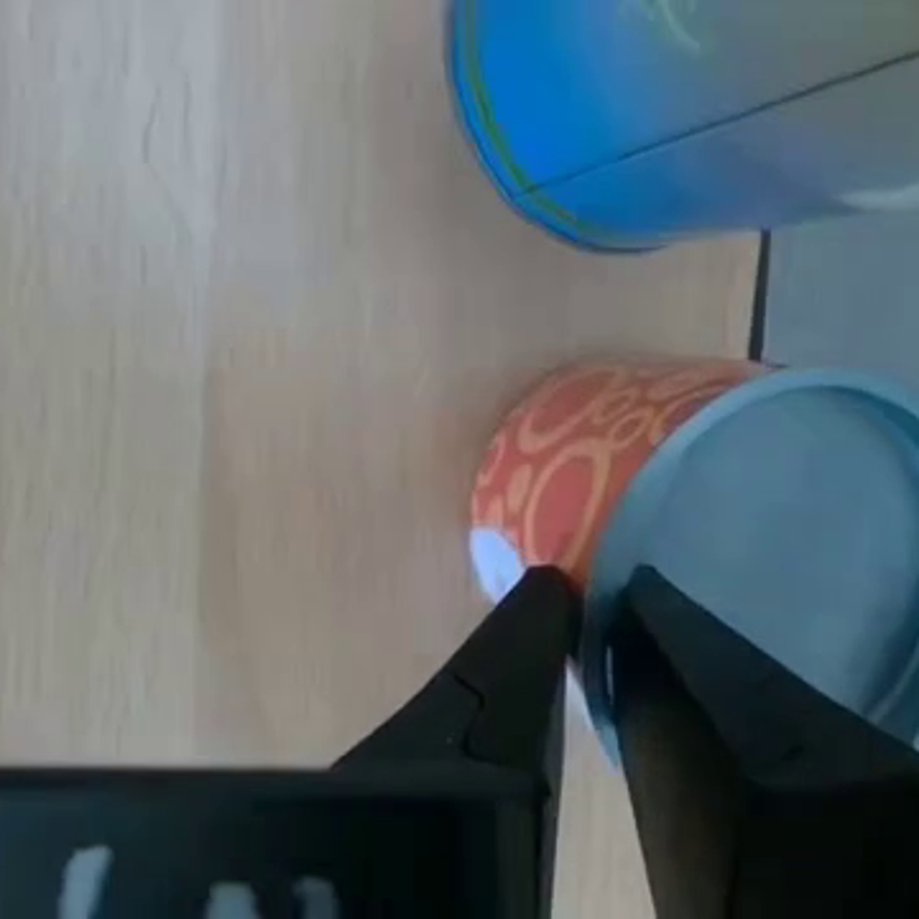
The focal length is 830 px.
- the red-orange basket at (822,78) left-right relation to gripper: Can't see any red-orange basket.
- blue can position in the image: (751,116)
